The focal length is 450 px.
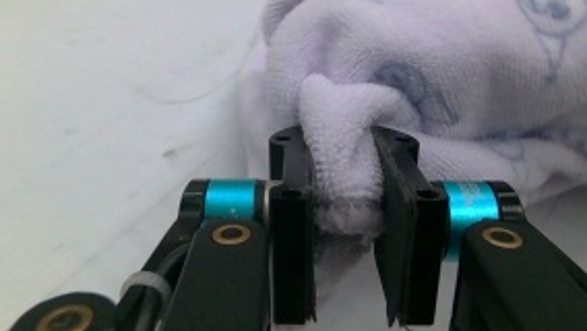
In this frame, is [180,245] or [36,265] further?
[36,265]

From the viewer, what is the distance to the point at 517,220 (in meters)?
0.081

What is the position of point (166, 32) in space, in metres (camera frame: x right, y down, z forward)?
(-0.080, -0.084, 0.279)

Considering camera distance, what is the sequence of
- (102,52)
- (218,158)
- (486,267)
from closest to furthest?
1. (486,267)
2. (218,158)
3. (102,52)

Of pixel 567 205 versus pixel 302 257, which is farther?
pixel 567 205

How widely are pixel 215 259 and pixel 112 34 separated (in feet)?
0.826

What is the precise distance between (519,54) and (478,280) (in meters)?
0.084

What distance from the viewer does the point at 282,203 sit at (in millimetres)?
81

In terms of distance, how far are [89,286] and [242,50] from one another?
0.154m

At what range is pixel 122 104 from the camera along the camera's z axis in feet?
0.806

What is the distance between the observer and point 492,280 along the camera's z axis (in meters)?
0.066

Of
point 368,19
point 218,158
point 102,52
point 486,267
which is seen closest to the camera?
point 486,267

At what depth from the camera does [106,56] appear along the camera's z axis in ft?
0.872

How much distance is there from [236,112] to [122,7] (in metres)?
0.123

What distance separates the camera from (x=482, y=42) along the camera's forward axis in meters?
0.128

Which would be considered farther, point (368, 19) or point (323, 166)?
point (368, 19)

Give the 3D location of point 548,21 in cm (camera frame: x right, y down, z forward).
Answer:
(7.8, -4.4, 13.4)

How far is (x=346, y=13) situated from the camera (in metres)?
0.130

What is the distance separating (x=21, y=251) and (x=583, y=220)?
0.841 feet

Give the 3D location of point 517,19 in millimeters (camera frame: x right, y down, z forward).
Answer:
(69, -45, 135)

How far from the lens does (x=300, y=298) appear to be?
0.282 ft

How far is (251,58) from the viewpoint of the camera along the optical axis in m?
0.238

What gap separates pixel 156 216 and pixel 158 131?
0.050 metres
